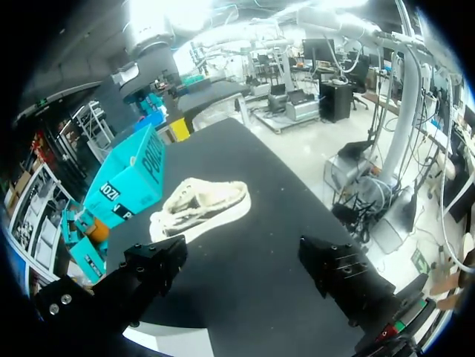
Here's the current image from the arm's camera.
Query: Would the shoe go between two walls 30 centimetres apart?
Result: Yes.
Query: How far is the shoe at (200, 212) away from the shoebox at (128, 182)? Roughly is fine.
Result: 28 centimetres
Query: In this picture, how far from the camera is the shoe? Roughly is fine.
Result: Around 28 centimetres.
